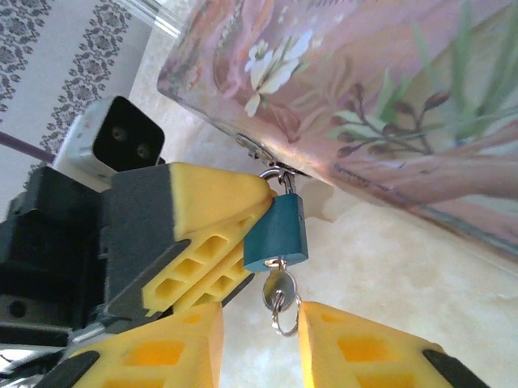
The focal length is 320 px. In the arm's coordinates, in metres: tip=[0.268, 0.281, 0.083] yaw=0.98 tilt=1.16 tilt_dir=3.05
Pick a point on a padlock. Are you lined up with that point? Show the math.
Padlock: pixel (278, 238)
Where the gripper would land if it went straight down: (386, 331)
Error right in the image ≈ -0.002 m
Error up in the image ≈ 0.028 m
Image right, in the arm's axes = (cos(yaw), sin(yaw)) = (cos(0.98), sin(0.98)) = (0.557, 0.830)
Image up, in the arm's axes = (-sin(yaw), cos(yaw)) = (-0.830, 0.557)
Move = error right × image right + error up × image up = -0.002 × (0.557, 0.830) + 0.028 × (-0.830, 0.557) = (-0.024, 0.014) m
Goal = tip + move = (0.268, 0.281) + (-0.024, 0.014) = (0.244, 0.295) m
Distance to move = √((-0.024)² + 0.014²) = 0.028 m
Lined up (within 0.02 m)? 0.028 ≥ 0.02, so no
